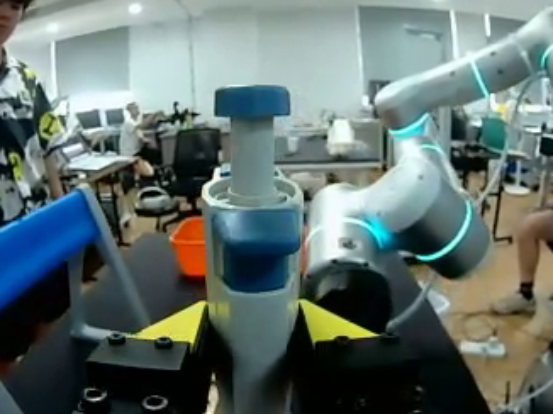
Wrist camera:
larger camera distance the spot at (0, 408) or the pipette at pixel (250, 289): the spot at (0, 408)
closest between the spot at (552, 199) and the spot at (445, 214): the spot at (445, 214)
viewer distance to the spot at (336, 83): 526 cm
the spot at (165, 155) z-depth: 412 cm
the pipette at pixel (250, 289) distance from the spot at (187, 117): 470 cm
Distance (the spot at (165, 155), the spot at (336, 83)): 283 cm
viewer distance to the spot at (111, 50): 506 cm
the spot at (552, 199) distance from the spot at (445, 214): 410 cm
